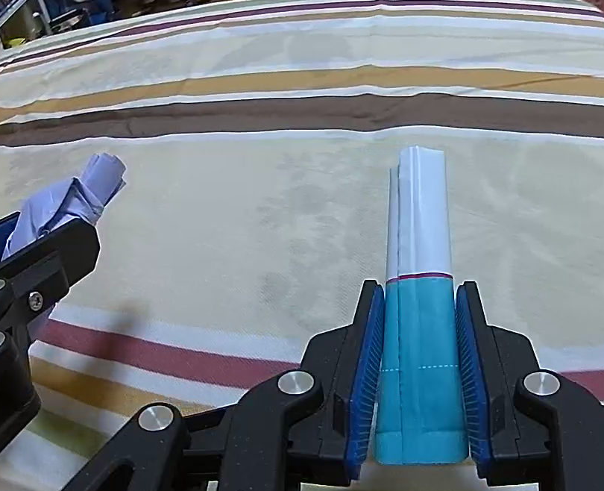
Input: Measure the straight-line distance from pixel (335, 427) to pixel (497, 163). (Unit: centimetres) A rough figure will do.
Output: 16 cm
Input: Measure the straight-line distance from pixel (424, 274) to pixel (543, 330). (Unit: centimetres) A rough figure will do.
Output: 6 cm
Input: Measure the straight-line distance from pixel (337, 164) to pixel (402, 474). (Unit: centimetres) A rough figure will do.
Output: 14 cm
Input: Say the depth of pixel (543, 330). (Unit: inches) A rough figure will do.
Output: 6 in
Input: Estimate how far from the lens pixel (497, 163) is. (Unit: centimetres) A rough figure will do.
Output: 19 cm
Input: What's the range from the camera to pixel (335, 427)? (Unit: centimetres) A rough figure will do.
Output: 7 cm
